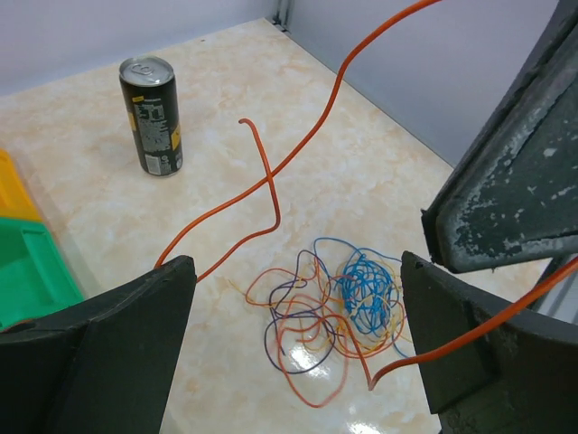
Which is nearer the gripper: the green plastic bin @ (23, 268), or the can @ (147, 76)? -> The can.
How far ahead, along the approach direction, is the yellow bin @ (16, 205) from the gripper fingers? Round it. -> 17 cm.
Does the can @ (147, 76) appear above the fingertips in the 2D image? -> Yes.
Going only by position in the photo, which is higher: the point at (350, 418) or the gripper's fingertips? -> The gripper's fingertips.
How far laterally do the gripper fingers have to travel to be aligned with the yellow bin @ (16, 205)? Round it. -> Left: 30 cm.
